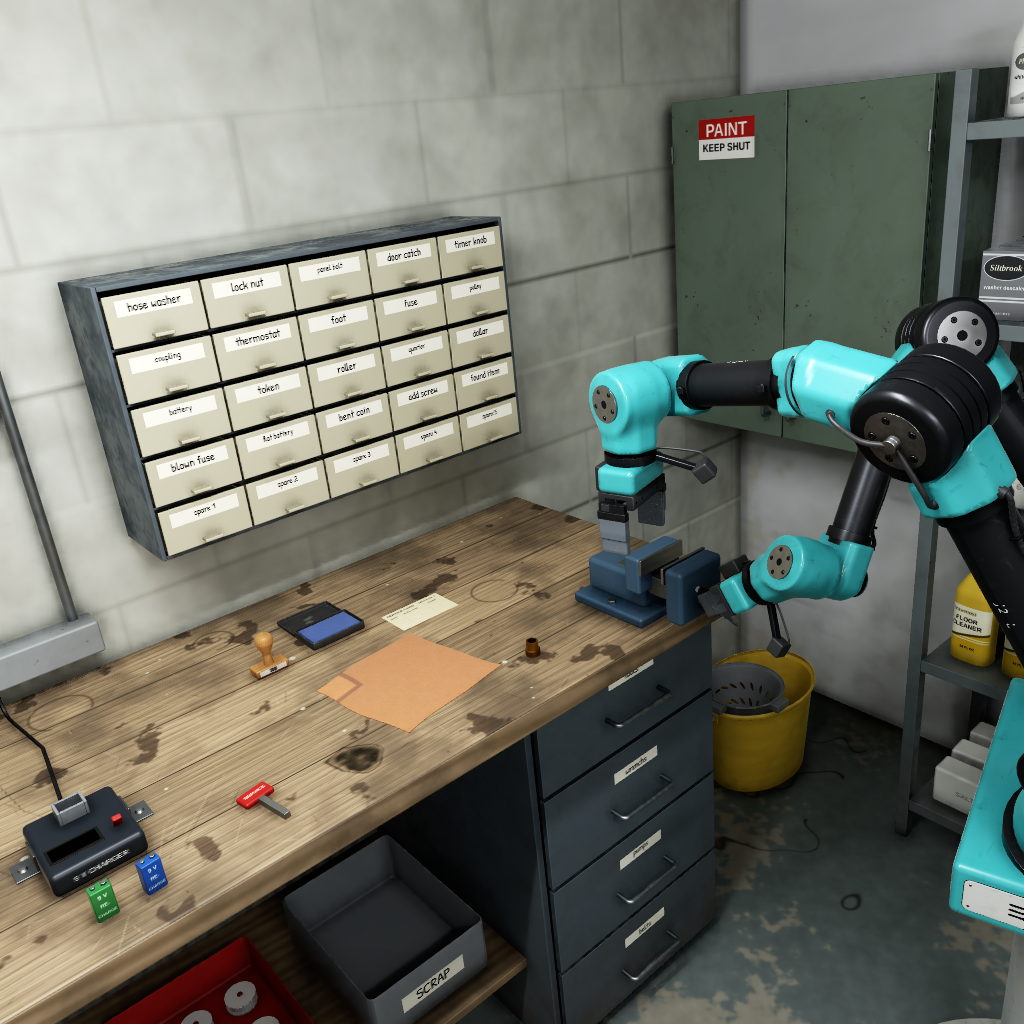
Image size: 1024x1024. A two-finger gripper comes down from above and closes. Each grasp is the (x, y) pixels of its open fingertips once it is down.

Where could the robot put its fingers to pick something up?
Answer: [[132, 887], [170, 866]]

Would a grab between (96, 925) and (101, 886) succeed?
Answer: Yes

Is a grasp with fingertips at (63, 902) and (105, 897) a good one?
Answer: No

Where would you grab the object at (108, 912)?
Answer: [[83, 906], [125, 902]]

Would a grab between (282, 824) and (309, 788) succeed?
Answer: No

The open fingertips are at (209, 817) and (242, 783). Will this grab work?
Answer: No

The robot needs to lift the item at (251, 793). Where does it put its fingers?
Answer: [[239, 815], [279, 799]]

